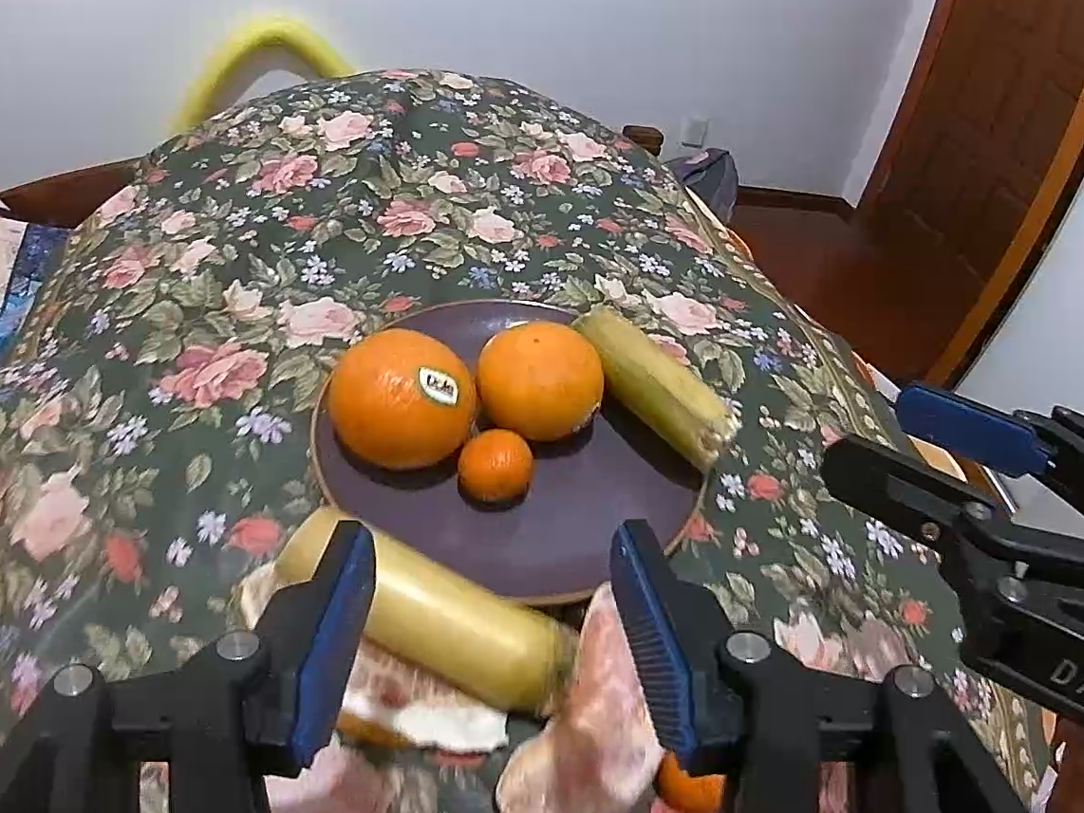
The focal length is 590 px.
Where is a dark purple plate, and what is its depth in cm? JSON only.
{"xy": [571, 535], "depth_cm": 25.7}
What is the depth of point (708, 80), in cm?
152.9
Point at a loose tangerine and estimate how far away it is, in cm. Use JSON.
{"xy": [690, 786], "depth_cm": 16.0}
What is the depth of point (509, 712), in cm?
19.5
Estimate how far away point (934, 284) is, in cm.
163.8
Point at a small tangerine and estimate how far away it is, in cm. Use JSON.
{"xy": [495, 466], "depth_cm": 25.3}
